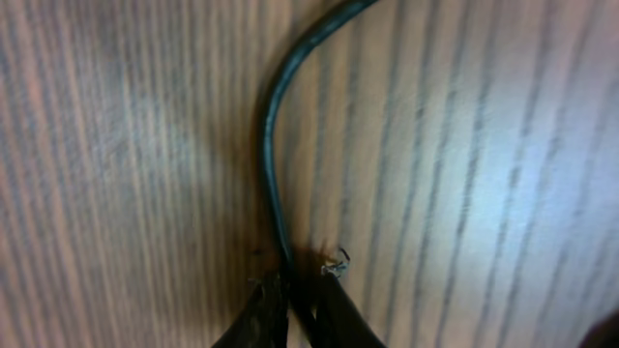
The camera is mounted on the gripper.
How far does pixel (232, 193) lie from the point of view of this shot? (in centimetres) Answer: Pixel (232, 193) sits about 8.8 cm away.
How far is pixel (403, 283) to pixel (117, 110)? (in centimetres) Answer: ~9.6 cm
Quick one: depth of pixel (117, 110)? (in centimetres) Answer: The camera is 8.2 cm from pixel (117, 110).
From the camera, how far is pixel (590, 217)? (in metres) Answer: Roughly 0.091 m from the viewpoint.
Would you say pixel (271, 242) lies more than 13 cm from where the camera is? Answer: no
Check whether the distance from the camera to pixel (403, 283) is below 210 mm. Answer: yes
